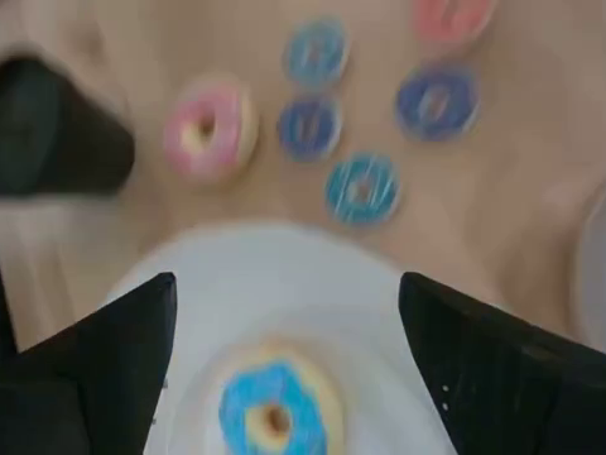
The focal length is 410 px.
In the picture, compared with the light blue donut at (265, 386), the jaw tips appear higher.
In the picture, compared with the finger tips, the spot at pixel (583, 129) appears higher.
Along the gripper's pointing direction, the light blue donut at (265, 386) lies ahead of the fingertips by 10.9 centimeters.
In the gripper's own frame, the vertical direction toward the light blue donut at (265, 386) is down.
